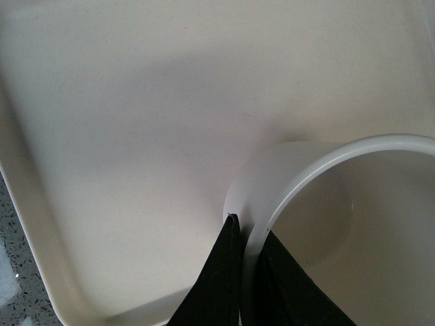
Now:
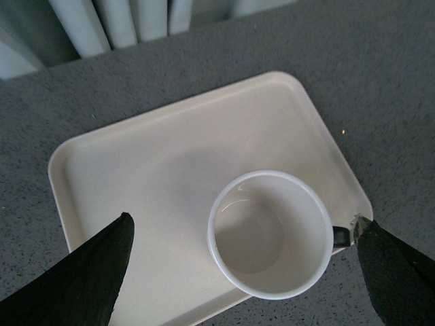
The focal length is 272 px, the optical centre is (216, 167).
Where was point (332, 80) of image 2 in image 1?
out of view
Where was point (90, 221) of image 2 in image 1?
[44, 146]
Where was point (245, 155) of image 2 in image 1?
[304, 56]
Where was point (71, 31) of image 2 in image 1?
out of view
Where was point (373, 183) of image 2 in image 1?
out of view
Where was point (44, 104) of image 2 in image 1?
out of view
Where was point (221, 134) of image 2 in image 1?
[266, 12]
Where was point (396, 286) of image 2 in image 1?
on the gripper
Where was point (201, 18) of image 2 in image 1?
out of view
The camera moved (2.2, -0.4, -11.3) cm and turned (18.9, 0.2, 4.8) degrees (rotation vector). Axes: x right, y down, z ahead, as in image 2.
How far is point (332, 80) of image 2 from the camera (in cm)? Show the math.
In image 1: out of view, so can't triangulate
Estimated depth ~ 36.0 cm
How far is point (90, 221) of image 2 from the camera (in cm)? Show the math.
In image 1: (44, 146)
Lens distortion: small
With the camera's turn undone = (44, 146) rotated by (-18.9, -0.2, -4.8) degrees = (39, 253)
Parallax in x = 39 - 90 = -51 px
Pixels from centre = 39 - 216 = -177 px
Depth = (focal length * move right - pixels from centre * move ahead) / parallax = (272 * 2.2 - (-177) * (-11.3)) / (-51) = (598.4 - 2000.1) / (-51) = -1401.7 / (-51) = 27.5 cm
